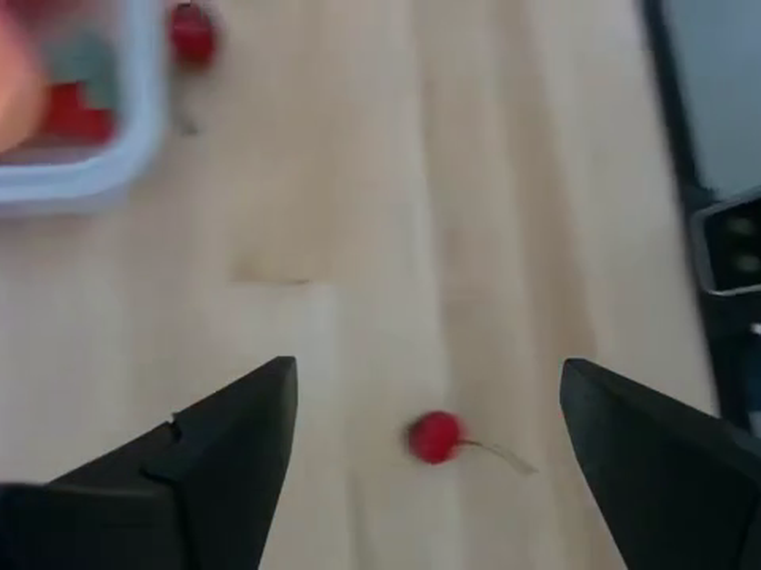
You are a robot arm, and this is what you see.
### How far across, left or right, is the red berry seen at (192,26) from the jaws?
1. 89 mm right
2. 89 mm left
2. 89 mm left

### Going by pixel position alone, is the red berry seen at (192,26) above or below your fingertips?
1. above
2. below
1. above

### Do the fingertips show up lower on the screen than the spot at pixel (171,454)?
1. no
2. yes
1. no

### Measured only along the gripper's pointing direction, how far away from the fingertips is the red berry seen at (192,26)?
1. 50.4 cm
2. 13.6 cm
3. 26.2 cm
2. 13.6 cm

